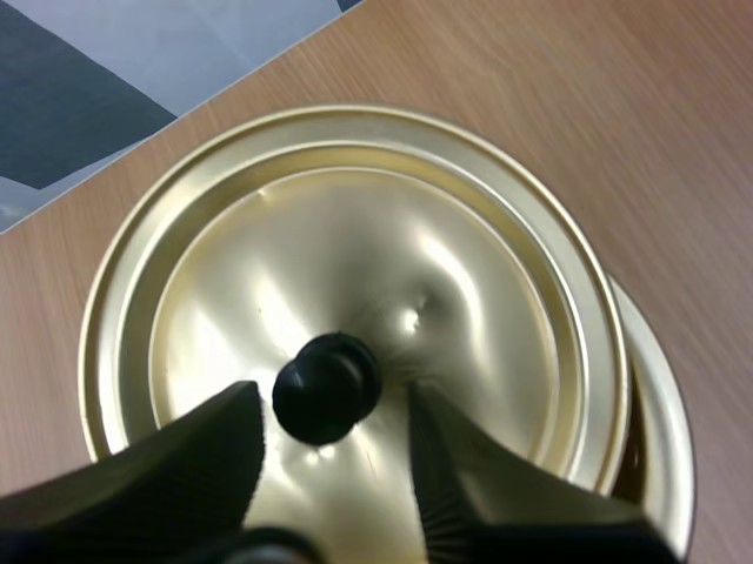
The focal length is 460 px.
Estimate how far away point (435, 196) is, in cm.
14.7
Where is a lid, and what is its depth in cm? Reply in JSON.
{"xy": [372, 223], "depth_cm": 14.9}
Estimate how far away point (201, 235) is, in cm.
15.5
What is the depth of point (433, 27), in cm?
24.7
